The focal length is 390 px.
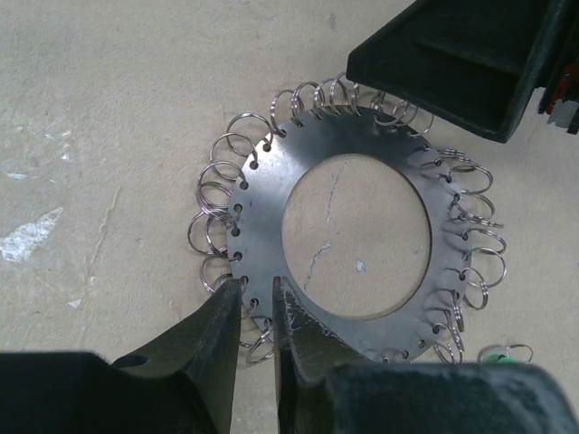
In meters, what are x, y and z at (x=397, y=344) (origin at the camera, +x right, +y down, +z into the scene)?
(0.056, 0.066, 0.202)

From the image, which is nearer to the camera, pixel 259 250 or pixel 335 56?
pixel 259 250

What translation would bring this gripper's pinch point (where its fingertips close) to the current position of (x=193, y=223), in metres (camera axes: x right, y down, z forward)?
(-0.033, -0.023, 0.033)

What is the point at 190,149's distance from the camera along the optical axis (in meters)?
0.185

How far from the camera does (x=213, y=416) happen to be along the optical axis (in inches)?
3.08

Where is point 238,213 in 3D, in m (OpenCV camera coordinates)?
(-0.025, -0.002, 0.187)

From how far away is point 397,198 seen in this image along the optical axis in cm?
21.5

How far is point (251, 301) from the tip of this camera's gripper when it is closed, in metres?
0.039

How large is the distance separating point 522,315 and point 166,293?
0.658ft

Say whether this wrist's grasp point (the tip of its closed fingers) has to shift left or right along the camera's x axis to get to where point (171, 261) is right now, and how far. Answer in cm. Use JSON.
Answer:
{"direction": "left", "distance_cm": 4.2}

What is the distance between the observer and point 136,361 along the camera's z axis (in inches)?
2.74

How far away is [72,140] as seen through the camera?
0.559ft

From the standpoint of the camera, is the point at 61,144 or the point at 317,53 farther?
the point at 317,53

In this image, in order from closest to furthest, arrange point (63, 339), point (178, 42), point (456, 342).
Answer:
point (63, 339)
point (178, 42)
point (456, 342)

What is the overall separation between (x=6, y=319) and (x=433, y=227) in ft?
0.687

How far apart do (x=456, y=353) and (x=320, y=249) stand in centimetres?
9.6

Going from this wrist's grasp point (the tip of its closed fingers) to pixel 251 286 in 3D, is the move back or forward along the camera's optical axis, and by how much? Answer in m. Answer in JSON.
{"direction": "forward", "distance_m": 0.036}

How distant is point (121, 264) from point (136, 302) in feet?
0.059

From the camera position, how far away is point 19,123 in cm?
16.5

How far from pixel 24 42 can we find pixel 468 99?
19.2cm

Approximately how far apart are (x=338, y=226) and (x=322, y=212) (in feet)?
0.037

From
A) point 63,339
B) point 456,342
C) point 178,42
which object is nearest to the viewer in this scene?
point 63,339

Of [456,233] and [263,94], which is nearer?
[263,94]

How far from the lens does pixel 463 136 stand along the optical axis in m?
0.235

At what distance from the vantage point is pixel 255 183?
0.630 feet

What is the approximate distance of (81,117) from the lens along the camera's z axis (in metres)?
0.173

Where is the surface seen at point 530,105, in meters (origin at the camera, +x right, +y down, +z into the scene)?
(0.156, -0.073, 0.256)
